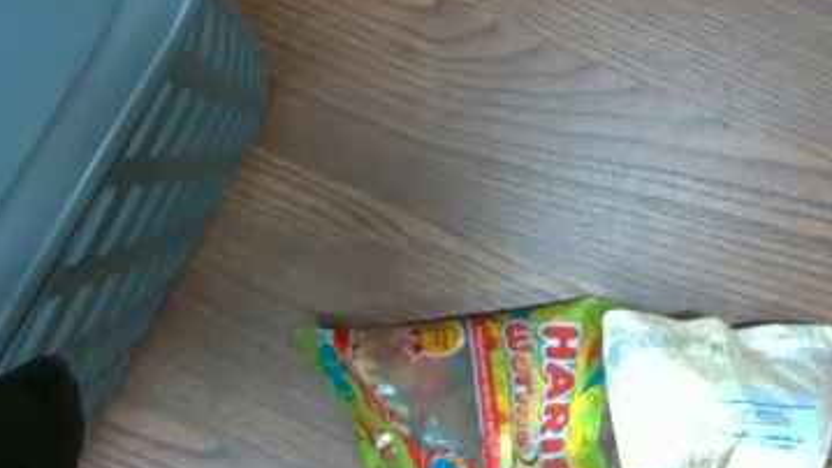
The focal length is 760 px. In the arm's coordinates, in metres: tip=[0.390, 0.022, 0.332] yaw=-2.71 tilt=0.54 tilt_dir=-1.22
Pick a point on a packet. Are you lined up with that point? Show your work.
Packet: pixel (471, 392)
Going straight down, the gripper lands at: (440, 242)
Error right in the image: about 0.016 m
Error up in the image: about -0.075 m
Image right, in the arm's axes = (cos(yaw), sin(yaw)) = (cos(-2.71), sin(-2.71)) = (-0.908, -0.418)
Image up, in the arm's axes = (-sin(yaw), cos(yaw)) = (0.418, -0.908)
Move = error right * image right + error up * image up = 0.016 * (-0.908, -0.418) + (-0.075) * (0.418, -0.908) = (-0.046, 0.061) m
Target = tip + move = (0.390, 0.022) + (-0.046, 0.061) = (0.344, 0.083) m
Distance to move = sqrt((-0.046)^2 + 0.061^2) = 0.076 m
Lined up (within 0.02 m)? 0.076 >= 0.02, so no
